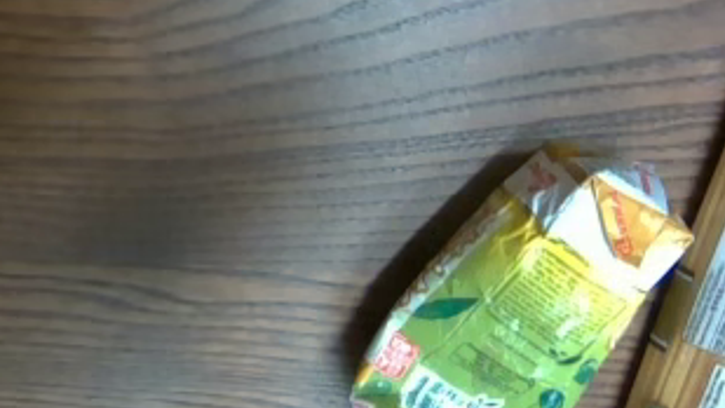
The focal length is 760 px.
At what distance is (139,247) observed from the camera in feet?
0.901

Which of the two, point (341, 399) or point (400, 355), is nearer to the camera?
point (400, 355)

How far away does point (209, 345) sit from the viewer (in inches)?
11.41

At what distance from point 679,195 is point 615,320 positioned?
73 millimetres

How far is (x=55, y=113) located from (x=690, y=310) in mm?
238

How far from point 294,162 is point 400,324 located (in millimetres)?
68

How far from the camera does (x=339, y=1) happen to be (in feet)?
0.861

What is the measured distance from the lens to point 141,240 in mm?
274

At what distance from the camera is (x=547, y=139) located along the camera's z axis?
288 millimetres

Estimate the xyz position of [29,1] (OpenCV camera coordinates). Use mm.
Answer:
(-112, -68, 245)

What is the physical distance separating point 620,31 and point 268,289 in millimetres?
153

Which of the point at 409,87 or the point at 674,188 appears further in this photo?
the point at 674,188

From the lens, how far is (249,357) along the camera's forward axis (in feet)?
0.963

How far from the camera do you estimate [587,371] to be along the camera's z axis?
0.263 metres

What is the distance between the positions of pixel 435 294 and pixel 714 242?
0.103m

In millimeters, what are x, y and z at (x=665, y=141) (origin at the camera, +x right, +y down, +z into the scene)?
(107, -22, 295)

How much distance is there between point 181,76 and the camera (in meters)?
0.260

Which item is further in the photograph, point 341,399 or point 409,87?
point 341,399

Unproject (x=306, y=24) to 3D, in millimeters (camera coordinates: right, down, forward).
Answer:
(-20, -61, 263)

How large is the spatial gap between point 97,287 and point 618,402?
0.213 metres

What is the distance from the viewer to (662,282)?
1.015 ft
